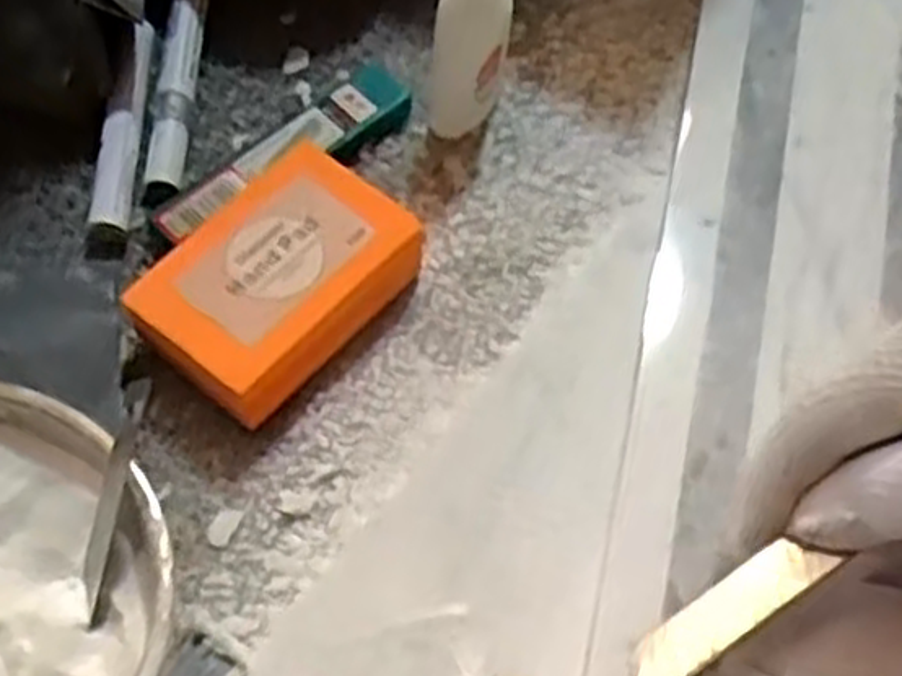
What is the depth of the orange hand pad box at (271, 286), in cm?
41.9
